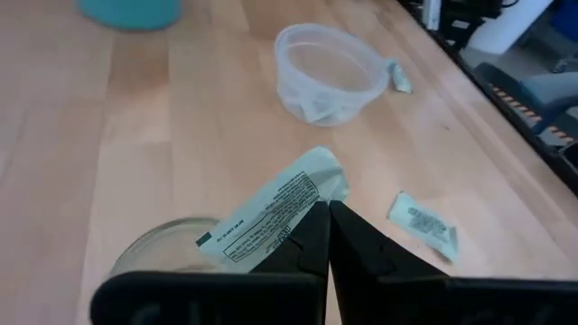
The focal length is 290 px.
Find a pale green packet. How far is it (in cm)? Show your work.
Pixel: (414, 217)
Opposite edges: (393, 203), (457, 247)
Apparent size = sqrt((457 - 393)^2 + (247 - 203)^2) = 78 px
Actual size: about 6.2 cm
Distance = focal length * actual size / apparent size = 290 * 6.2 / 78 = 23.1 cm
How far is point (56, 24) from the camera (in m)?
0.27
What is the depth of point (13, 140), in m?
0.19
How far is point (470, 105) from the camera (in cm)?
39.5
